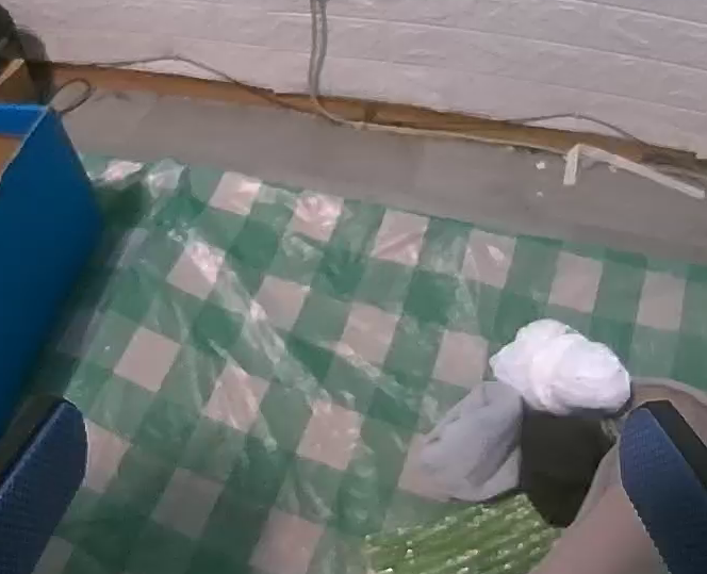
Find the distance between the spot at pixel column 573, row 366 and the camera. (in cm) about 31.5 centimeters
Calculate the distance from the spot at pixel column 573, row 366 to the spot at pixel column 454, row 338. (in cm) about 10.0 centimeters
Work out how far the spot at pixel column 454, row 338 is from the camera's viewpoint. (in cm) about 40.2 centimeters
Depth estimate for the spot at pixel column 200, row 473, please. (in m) about 0.356 meters
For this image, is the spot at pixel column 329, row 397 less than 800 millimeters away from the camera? yes
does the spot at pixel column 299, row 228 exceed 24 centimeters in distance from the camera yes
